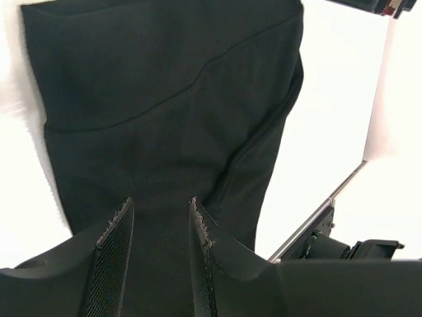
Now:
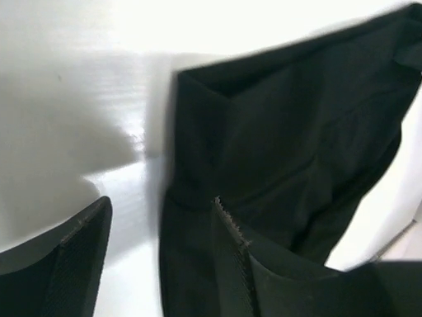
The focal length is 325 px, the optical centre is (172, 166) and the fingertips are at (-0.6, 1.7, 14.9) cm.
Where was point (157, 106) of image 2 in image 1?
[3, 40]
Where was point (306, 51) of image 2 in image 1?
out of view
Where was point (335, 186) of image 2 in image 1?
[251, 126]
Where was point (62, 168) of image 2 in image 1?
out of view
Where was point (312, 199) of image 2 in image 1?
[220, 138]
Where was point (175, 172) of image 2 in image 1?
[46, 105]
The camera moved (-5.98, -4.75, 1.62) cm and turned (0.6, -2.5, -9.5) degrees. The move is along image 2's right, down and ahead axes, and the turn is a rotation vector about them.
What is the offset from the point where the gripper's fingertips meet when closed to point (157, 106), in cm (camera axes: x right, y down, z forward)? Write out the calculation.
Same point in image 1: (3, 40)
Lens distortion: small
Without the rotation = (3, 40) rotated by (-0.6, 2.5, 9.5) degrees = (43, 22)
Disparity in x = 43 - 157 = -114 px
Pixels from centre = 43 - 172 = -129 px
Depth = (focal length * move right - pixels from centre * move ahead) / disparity = (325 * (-5.98) - (-129) * 1.62) / (-114) = (-1943.5 - (-208.98)) / (-114) = -1734.52 / (-114) = 15.2 cm
Right of the camera = (x - centre x) * depth / focal length = (157 - 172) * 15.2 / 325 = -0.7 cm
Down from the camera = (y - centre y) * depth / focal length = (106 - 166) * 15.2 / 325 = -2.8 cm
Offset = (right, down, depth) - fingertips = (-0.7, -2.8, 15.2) - (-0.6, 1.7, 14.9) = (-0.1, -4.5, 0.3) cm
If I closed now, would that point be between the fingertips? no
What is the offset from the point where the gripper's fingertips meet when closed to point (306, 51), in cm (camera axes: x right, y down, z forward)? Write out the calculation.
Same point in image 1: out of view, so can't triangulate
Depth ≈ 20.5 cm
Right of the camera = (x - centre x) * depth / focal length = (306 - 172) * 20.5 / 325 = 8.5 cm
Down from the camera = (y - centre y) * depth / focal length = (51 - 166) * 20.5 / 325 = -7.3 cm
Offset = (right, down, depth) - fingertips = (8.5, -7.3, 20.5) - (-0.6, 1.7, 14.9) = (9.1, -9.0, 5.6) cm
If I closed now, would that point be between the fingertips? no
